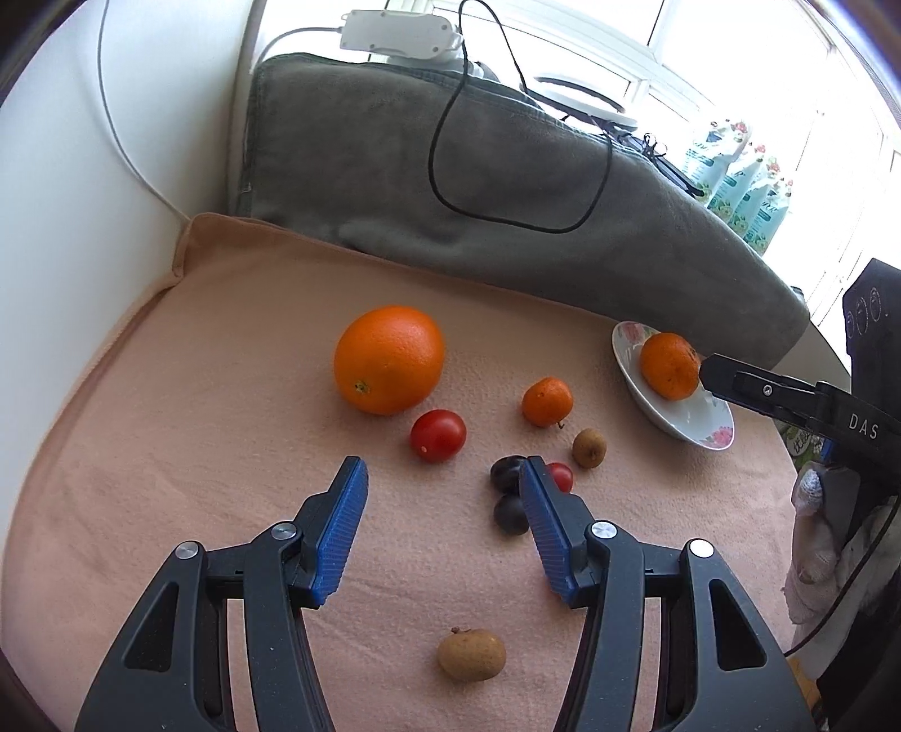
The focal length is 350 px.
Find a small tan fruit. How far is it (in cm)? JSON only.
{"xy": [467, 654], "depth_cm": 10.9}
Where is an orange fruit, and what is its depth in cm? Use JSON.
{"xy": [389, 354], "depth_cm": 18.3}
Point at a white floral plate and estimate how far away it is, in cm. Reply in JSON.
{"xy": [702, 418], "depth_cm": 30.0}
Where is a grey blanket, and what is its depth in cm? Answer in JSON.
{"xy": [336, 146], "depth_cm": 25.2}
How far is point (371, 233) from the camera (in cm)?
31.0
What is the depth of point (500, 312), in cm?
32.9
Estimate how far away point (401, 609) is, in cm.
13.4
